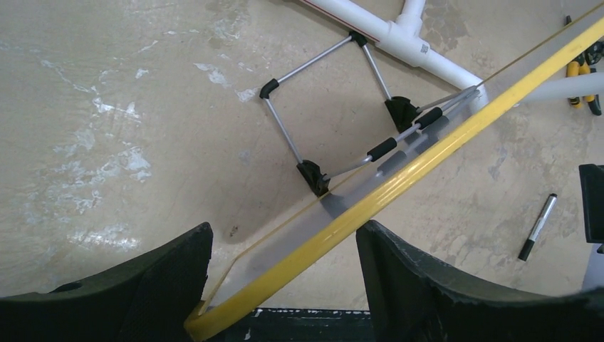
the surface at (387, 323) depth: 98 mm
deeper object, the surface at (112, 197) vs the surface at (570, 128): the surface at (570, 128)
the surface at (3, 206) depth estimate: 275 mm
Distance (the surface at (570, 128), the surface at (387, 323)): 684 mm
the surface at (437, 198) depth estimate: 468 mm
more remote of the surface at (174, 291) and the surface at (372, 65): the surface at (372, 65)
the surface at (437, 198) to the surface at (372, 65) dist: 225 mm
